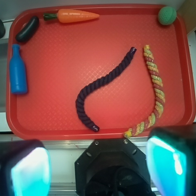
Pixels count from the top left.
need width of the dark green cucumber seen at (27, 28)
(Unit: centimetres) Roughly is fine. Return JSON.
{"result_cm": 3}
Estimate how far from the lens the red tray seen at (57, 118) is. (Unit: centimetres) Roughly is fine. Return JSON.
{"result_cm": 29}
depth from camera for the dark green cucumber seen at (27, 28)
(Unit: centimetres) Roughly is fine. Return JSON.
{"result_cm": 29}
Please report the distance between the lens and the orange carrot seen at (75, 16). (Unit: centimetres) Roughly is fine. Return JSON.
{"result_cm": 30}
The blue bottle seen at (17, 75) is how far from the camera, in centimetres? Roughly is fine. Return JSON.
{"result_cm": 27}
